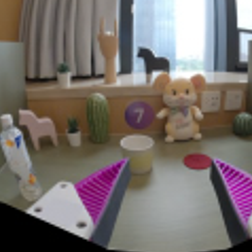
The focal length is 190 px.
farther from viewpoint the purple ball at (x=138, y=115) vs the grey table at (x=168, y=212): The purple ball.
farther from viewpoint the green cactus-like toy at (x=98, y=117) vs the spot at (x=136, y=24): The spot at (x=136, y=24).
farther from viewpoint the spot at (x=248, y=219) vs the cream cup at (x=138, y=151): The cream cup at (x=138, y=151).
